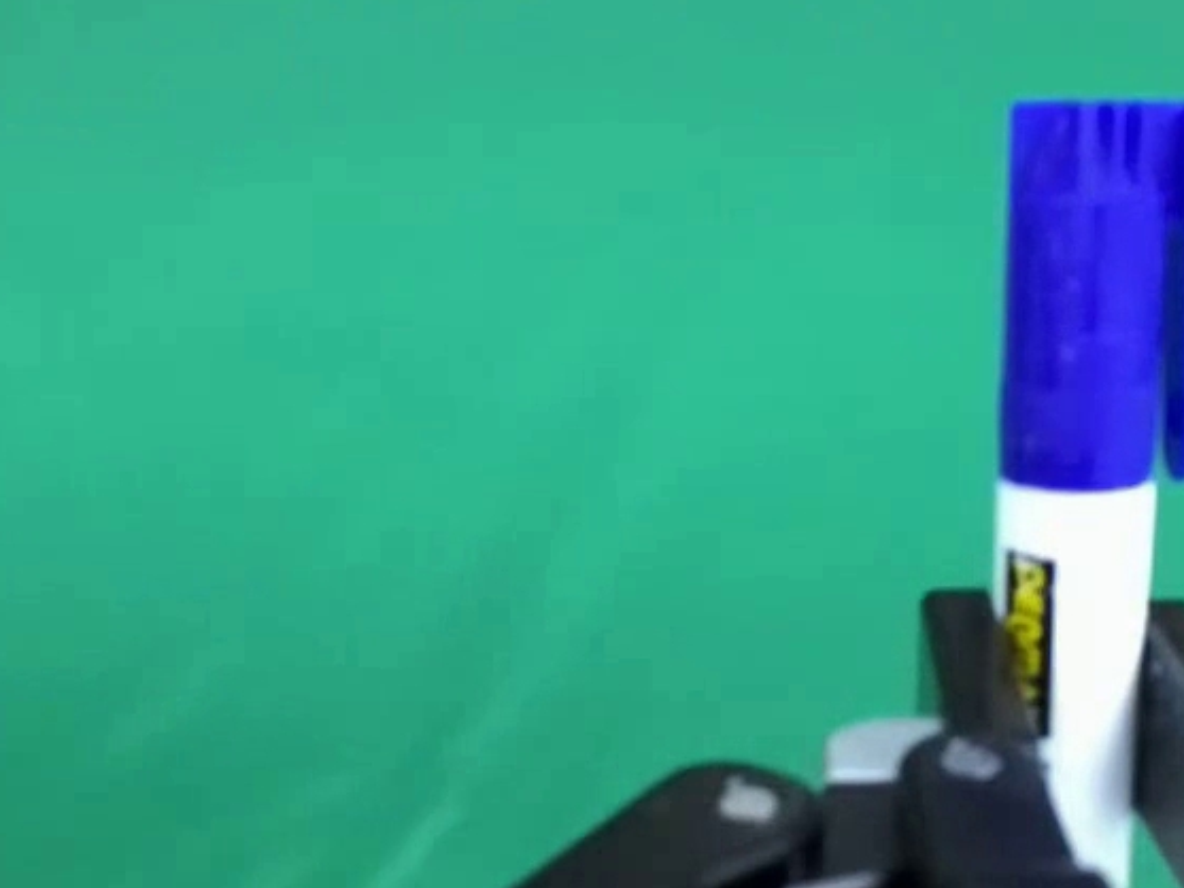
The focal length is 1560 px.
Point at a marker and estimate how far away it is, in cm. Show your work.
Location: (1104, 192)
Opposite edges: (998, 495), (1155, 501)
Apparent size = √((1155 − 998)² + (501 − 495)²) = 157 px
True size ≈ 1.6 cm
Distance from the camera = focal length × true size ÷ apparent size = 1560 × 1.6 ÷ 157 = 15.9 cm
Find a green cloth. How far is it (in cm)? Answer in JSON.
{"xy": [387, 468], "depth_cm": 53.9}
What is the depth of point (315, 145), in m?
0.634
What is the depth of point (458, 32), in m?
0.695
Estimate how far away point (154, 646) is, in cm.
48.1
